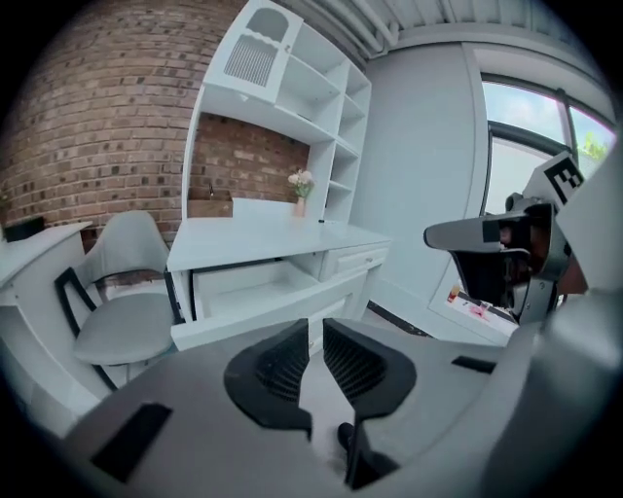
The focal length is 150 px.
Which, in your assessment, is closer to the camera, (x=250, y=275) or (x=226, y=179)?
(x=250, y=275)

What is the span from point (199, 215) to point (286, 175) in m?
0.650

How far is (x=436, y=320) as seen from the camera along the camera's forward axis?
0.886 meters

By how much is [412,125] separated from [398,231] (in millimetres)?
888

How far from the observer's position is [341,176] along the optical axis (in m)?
1.062

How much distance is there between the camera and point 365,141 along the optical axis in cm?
114.2

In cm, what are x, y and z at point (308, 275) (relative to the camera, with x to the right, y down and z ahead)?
(-1.7, 9.8, 49.6)

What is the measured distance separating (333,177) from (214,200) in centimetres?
89.8

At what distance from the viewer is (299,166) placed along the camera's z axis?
3.266ft

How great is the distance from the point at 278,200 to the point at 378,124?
1.137 metres

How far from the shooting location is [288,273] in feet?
1.867

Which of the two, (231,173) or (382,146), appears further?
(382,146)

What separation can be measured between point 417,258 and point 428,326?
0.581 m

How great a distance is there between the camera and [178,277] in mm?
217

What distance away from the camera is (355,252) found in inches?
22.84

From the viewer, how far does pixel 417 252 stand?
98.7cm

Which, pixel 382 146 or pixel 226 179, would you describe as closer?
pixel 226 179

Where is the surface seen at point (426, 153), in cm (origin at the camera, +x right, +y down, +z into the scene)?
(84.6, -70.2, 82.2)

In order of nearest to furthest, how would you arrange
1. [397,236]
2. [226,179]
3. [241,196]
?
1. [226,179]
2. [241,196]
3. [397,236]

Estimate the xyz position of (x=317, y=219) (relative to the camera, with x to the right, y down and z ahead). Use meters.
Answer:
(0.030, -0.176, 0.916)

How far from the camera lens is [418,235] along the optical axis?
3.179 feet

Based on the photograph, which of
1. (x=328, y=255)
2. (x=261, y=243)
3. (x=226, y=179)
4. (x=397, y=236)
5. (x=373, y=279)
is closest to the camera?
(x=261, y=243)

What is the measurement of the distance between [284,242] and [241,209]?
530 mm
